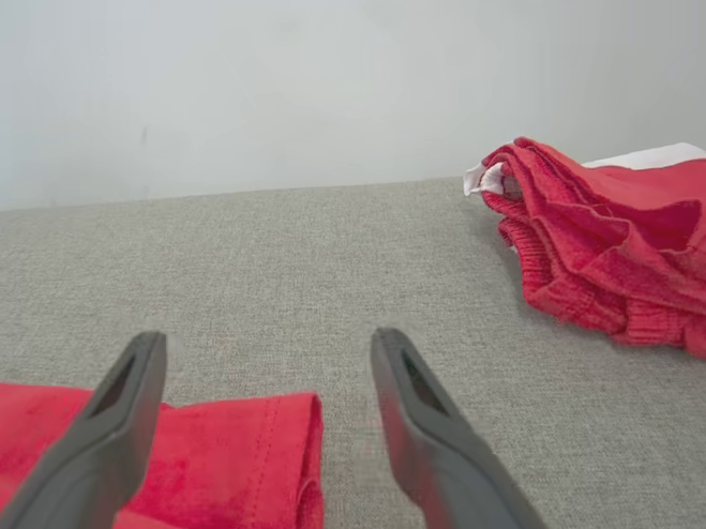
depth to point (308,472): 15.9 centimeters
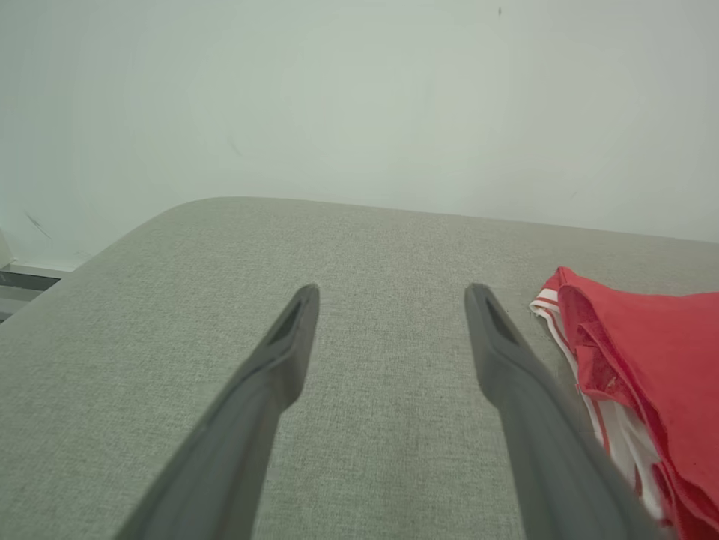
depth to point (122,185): 71.4 centimeters
